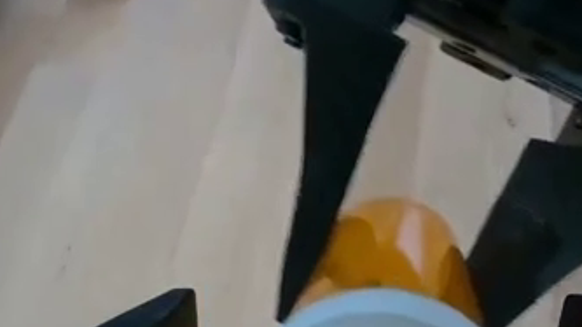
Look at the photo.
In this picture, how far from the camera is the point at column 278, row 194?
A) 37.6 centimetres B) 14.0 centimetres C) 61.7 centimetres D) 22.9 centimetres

A)

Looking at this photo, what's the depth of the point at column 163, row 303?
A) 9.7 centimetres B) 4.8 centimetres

A)

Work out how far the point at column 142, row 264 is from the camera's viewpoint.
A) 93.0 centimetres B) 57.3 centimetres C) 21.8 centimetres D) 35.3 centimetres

D)

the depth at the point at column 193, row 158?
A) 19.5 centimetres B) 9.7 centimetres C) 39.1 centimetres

C)

